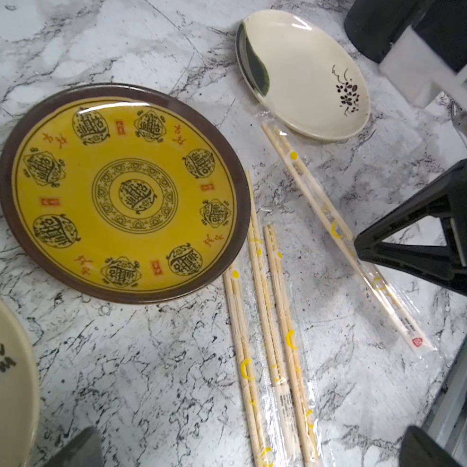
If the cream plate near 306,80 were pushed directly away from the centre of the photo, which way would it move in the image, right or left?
right
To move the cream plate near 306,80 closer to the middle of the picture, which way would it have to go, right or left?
left
